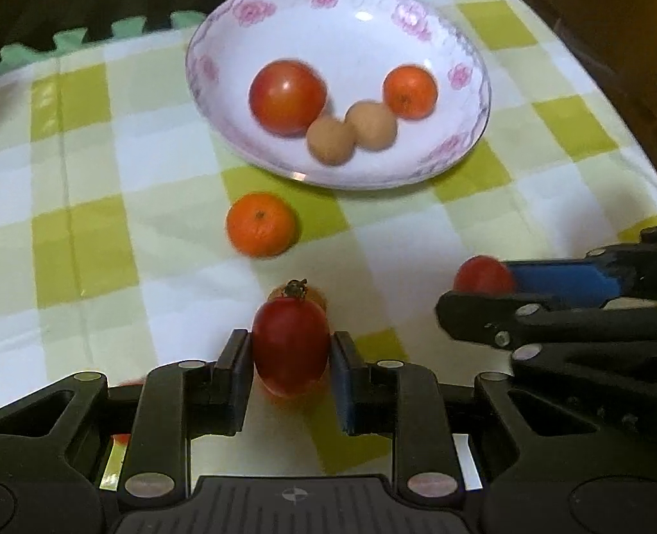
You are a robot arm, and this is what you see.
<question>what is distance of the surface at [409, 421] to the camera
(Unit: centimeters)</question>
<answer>8.3</answer>
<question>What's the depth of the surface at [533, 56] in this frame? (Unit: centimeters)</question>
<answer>34.2</answer>
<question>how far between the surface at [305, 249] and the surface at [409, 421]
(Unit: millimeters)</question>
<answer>171</answer>
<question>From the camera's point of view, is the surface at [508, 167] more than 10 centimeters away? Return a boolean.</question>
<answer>true</answer>
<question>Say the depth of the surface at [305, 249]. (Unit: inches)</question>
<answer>9.8</answer>
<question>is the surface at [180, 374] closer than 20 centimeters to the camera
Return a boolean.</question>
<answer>true</answer>
